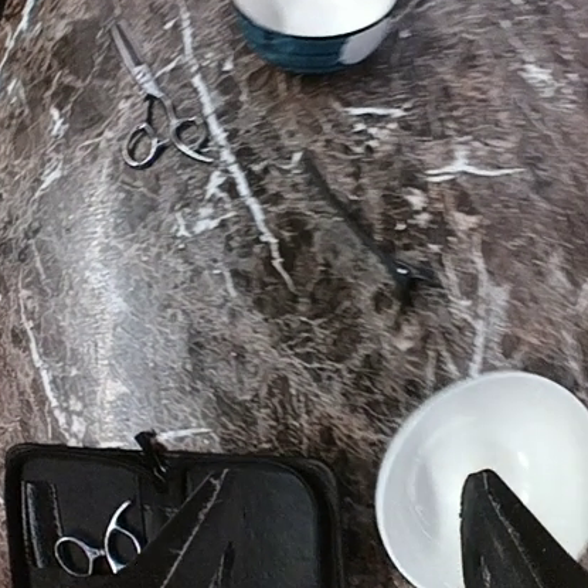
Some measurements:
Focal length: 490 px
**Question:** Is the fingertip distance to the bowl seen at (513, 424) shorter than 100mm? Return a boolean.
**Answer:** False

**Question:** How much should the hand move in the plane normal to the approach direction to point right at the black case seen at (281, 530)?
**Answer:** 35mm left; 128mm down

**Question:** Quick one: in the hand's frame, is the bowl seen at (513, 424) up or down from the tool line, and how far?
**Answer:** 99mm down

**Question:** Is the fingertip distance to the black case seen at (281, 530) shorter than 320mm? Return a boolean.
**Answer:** True

